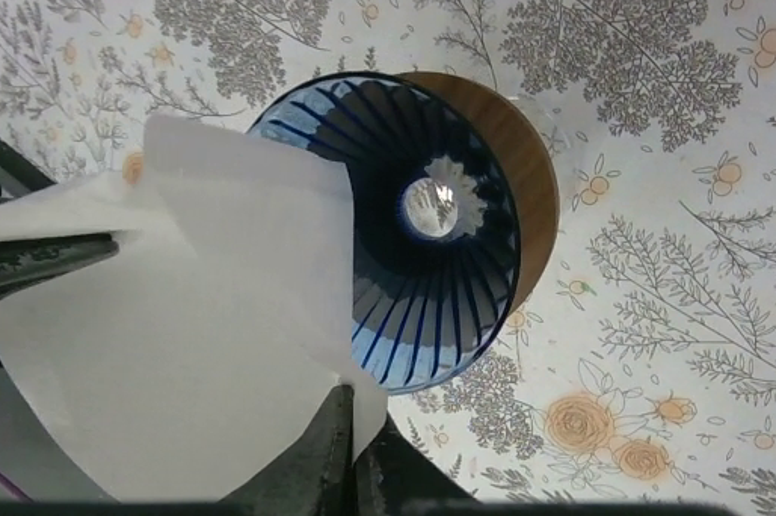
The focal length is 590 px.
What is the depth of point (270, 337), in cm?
14.6
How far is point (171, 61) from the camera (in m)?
0.407
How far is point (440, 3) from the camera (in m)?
0.324
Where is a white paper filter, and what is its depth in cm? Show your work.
Position in the image: (175, 361)
Endpoints: (26, 398), (353, 235)
Span in pixels = √((353 - 26)² + (398 - 235)²) = 365 px
Actual span ≈ 9.3 cm
Distance from the camera = focal length × actual span / span in pixels = 590 × 9.3 / 365 = 15.0 cm
